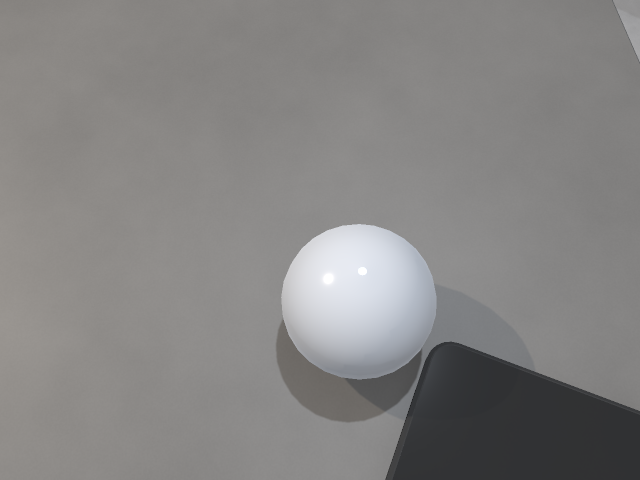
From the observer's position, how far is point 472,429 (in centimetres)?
22.9

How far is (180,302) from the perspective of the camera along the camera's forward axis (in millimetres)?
260

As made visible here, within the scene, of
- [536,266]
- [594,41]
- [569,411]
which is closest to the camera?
[569,411]

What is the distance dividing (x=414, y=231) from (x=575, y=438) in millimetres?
103

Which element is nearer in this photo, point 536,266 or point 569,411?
point 569,411

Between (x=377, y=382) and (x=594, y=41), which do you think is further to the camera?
(x=594, y=41)

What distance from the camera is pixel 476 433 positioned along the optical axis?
0.750 feet

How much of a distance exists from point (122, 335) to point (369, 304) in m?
0.112

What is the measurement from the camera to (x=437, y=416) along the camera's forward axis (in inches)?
9.11

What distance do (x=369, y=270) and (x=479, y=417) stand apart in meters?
0.075

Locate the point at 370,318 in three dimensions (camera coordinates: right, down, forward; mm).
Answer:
(16, 25, 202)

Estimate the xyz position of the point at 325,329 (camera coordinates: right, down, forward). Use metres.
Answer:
(0.002, 0.030, 0.205)

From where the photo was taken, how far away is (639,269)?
0.869 feet

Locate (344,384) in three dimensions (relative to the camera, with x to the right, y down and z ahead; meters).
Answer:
(0.010, 0.057, 0.245)

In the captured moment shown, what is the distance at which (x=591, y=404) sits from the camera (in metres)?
0.233

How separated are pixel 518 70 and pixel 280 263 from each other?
15.6 centimetres

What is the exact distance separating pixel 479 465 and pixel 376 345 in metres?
0.063

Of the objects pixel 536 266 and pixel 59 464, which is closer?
pixel 59 464

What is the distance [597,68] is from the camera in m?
0.312

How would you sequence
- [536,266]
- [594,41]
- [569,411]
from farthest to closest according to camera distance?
[594,41] > [536,266] > [569,411]

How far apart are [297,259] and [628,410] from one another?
0.445ft

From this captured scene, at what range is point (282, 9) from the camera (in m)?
0.331

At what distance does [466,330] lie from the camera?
0.833 feet
